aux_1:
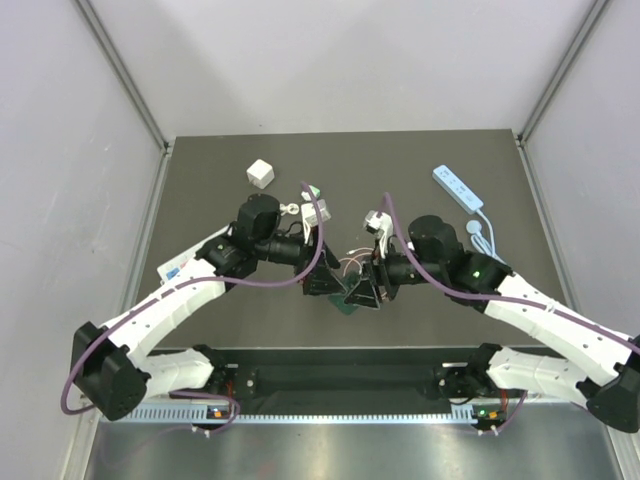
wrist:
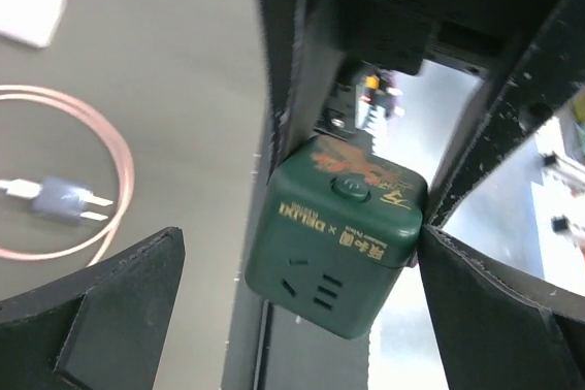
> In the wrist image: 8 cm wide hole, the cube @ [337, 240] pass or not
yes
